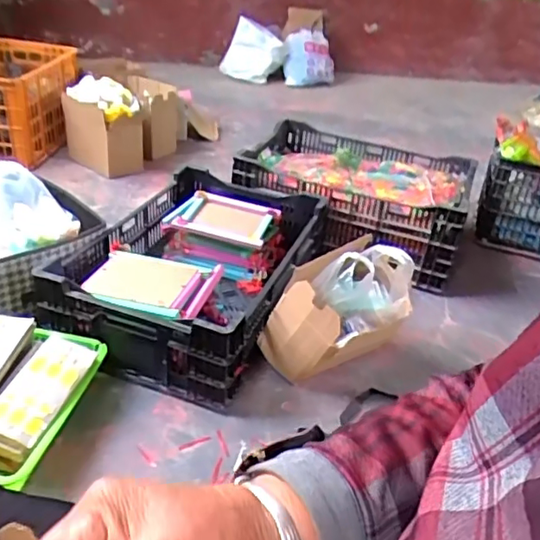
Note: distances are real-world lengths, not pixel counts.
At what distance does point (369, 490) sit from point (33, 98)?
85.07 inches

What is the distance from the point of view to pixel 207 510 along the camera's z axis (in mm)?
249

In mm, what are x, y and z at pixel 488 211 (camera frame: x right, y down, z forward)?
(637, -171, 1665)

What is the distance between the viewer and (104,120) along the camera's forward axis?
193.5 cm

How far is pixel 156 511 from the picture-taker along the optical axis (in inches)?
9.62

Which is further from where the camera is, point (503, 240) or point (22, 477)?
point (503, 240)

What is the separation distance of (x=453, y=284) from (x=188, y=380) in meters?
0.787

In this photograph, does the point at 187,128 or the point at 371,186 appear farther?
the point at 187,128

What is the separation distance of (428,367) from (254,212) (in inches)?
22.34

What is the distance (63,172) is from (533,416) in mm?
1989

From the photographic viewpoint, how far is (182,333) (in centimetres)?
100.1

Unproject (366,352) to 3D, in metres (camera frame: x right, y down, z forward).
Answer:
(0.207, 0.177, 1.222)

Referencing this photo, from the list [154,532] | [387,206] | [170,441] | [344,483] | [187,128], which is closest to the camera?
[154,532]

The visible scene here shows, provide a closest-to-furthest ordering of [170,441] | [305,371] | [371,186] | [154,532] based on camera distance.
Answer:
[154,532]
[170,441]
[305,371]
[371,186]

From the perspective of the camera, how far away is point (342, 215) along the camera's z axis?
1.432 meters

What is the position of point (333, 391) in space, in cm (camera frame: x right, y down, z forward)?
(12.4, 23.6, 111.0)

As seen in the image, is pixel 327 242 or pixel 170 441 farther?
pixel 327 242

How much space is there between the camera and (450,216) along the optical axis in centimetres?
131.0

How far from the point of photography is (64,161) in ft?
6.803

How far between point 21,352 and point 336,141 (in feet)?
3.765

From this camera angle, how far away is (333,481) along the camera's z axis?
0.284m

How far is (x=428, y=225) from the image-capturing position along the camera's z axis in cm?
139.3

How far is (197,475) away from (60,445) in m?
0.235
